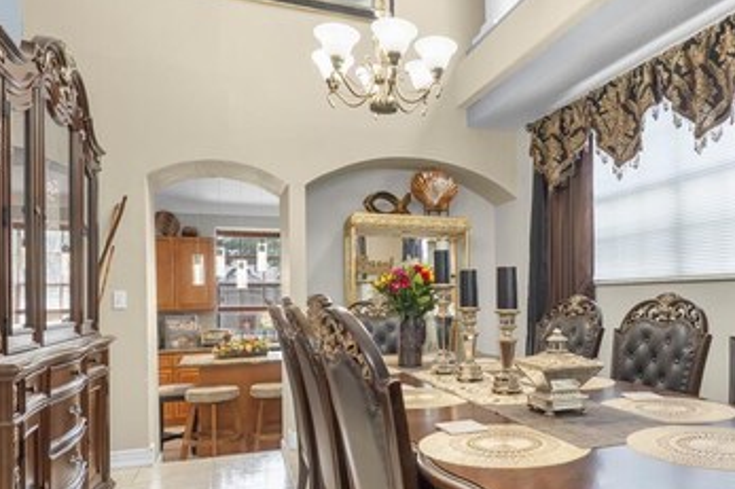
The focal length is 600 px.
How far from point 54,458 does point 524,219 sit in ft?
12.6

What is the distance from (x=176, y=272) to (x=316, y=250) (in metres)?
3.59

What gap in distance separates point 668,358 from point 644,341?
0.57 feet

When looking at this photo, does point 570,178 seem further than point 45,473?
Yes

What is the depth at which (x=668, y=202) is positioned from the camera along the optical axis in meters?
3.52

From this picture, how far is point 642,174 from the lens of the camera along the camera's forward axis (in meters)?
3.77

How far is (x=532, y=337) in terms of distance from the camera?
15.4 feet

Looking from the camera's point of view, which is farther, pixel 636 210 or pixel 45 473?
pixel 636 210

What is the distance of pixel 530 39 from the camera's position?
3.80 m

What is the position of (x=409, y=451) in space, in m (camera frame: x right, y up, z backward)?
(0.09, -0.40, -1.12)

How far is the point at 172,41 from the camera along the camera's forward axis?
4702 millimetres

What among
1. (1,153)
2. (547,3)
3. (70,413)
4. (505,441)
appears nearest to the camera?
(505,441)

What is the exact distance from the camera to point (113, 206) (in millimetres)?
4442

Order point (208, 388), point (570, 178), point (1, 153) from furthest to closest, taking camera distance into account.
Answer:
point (208, 388), point (570, 178), point (1, 153)

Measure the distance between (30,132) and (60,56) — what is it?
0.53m

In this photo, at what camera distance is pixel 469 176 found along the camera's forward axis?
17.2ft

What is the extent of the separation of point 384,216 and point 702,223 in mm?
2653

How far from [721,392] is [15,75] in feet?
11.7

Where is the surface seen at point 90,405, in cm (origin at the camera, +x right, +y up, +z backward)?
(-144, -88, -339)

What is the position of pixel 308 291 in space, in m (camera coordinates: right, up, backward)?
(-0.45, -0.41, -5.08)

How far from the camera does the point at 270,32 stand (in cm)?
488

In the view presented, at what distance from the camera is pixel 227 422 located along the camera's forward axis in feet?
17.6

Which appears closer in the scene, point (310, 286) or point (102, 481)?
point (102, 481)
